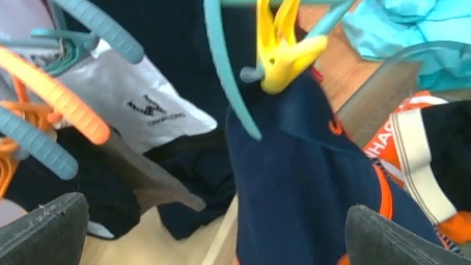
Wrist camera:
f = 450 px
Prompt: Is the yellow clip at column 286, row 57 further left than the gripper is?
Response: No.

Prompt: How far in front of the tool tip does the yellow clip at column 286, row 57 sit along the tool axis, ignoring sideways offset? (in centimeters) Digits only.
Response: 6.2

